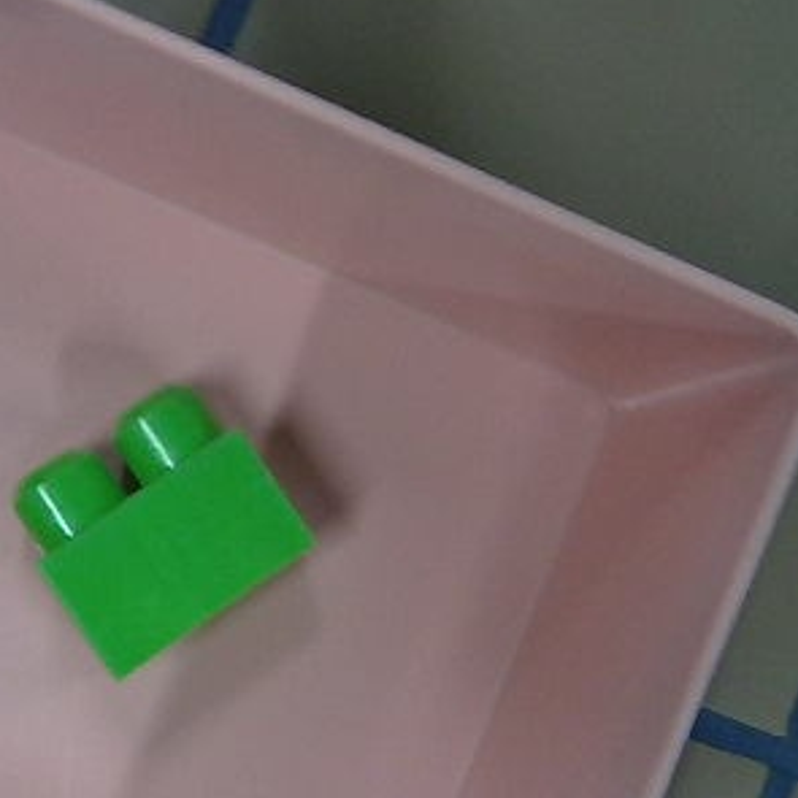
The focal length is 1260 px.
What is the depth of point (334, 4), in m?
0.370
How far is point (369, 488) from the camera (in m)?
0.365
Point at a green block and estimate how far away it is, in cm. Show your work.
Position in the image: (144, 564)
Opposite edges: (57, 589), (258, 456)
Size in the image = √((258 − 57)² + (589 − 456)²) = 241 px
True size ≈ 6.2 cm
Depth = focal length × true size / size in the image = 1260 × 6.2 / 241 = 32.4 cm
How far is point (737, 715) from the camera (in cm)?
37.7
